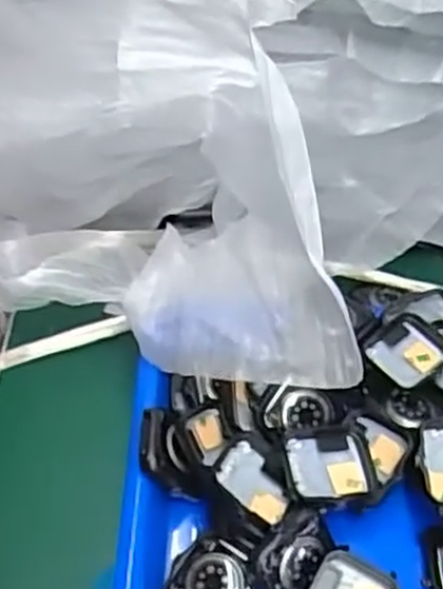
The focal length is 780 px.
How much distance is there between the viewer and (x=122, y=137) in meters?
0.37

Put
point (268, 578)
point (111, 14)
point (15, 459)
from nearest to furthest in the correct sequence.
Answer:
point (268, 578) < point (111, 14) < point (15, 459)

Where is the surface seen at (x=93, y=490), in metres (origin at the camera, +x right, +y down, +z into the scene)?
(-0.078, 0.119, 0.475)

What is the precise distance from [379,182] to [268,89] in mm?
124

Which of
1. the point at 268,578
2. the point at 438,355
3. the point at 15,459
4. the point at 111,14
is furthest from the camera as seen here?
the point at 15,459

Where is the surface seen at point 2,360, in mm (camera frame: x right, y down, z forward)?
(-120, 37, 432)

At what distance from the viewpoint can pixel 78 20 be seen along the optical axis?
0.38 meters

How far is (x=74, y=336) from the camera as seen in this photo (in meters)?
0.44

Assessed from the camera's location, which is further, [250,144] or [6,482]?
[6,482]

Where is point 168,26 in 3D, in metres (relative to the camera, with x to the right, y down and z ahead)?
(-0.023, -0.118, 0.346)

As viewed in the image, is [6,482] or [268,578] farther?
[6,482]

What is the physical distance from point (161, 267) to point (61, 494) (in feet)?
0.54

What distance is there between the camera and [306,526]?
340mm

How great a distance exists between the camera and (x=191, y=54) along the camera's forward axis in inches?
13.80

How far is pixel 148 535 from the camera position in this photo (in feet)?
1.16

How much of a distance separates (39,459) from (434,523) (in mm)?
230

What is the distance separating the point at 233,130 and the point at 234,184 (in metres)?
0.04

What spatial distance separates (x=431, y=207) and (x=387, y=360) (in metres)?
0.10

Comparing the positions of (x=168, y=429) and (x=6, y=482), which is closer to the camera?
(x=168, y=429)

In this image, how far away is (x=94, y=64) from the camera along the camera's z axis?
0.37 m

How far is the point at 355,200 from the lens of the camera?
0.46 m

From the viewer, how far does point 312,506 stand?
1.135 ft

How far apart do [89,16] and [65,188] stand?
11.1 cm
